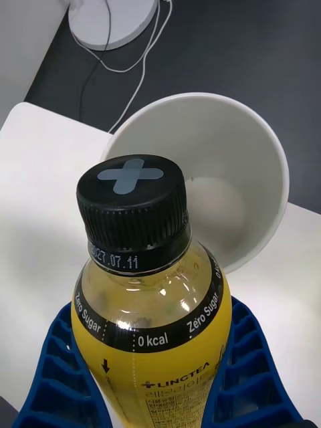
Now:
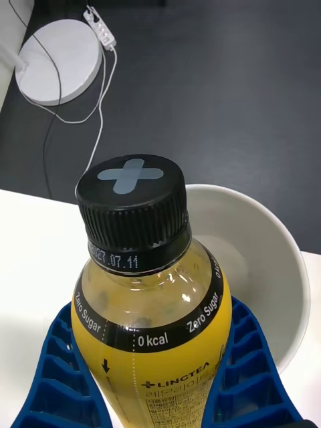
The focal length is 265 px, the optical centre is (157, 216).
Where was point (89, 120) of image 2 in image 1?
[131, 71]
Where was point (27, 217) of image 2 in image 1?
[53, 133]
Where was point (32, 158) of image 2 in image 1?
[70, 99]
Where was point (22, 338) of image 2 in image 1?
[31, 239]
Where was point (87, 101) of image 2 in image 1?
[133, 51]
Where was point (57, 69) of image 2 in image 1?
[110, 13]
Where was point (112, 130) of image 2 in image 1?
[151, 84]
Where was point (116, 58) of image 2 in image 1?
[170, 9]
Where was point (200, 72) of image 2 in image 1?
[254, 37]
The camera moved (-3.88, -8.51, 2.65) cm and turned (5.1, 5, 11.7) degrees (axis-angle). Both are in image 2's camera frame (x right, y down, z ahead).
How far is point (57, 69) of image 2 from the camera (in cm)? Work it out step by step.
In image 1: (110, 13)
Lens distortion: too large to triangulate
Estimated depth ≈ 156.0 cm
